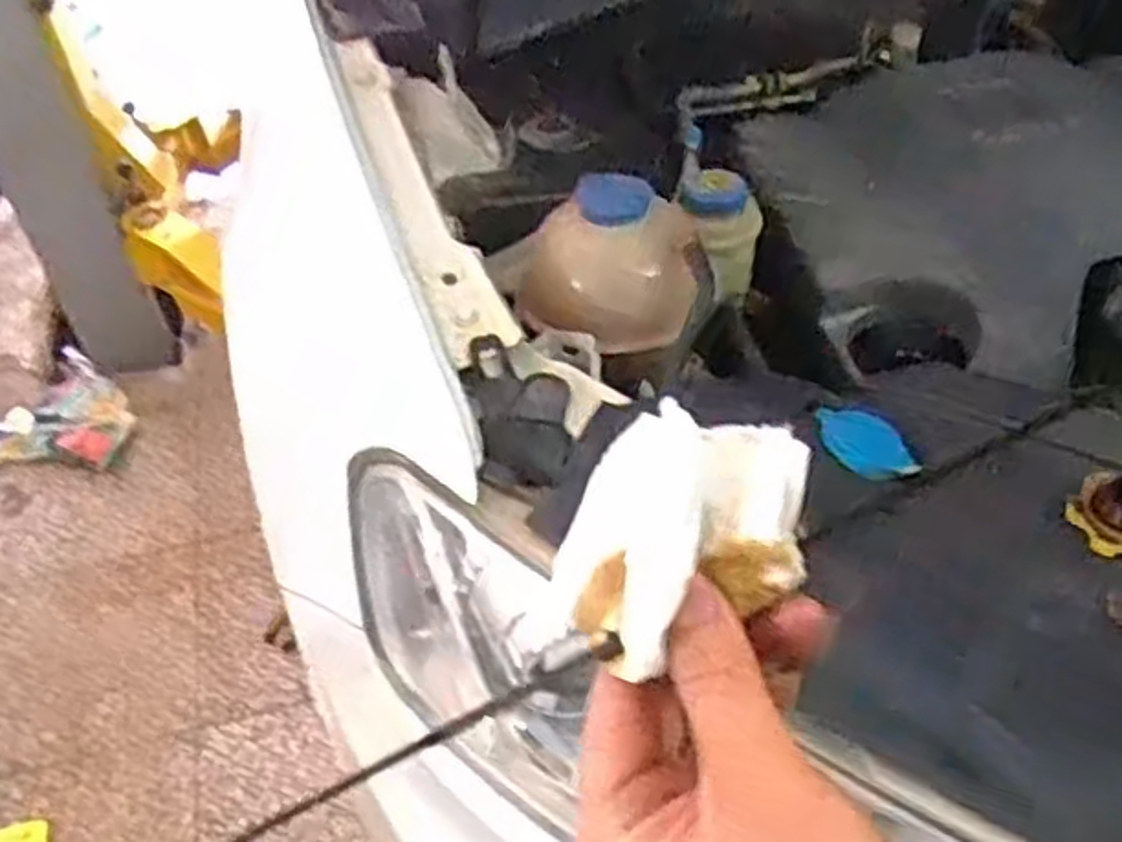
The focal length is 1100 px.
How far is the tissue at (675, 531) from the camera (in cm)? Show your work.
Endpoints: (746, 424), (625, 682)
Physical size ≈ 7.6 cm
Size in pixels = √((746 - 625)² + (682 - 424)²) = 285 px
Distance from the camera = focal length · physical size / size in pixels = 1100 · 7.6 / 285 = 29.3 cm
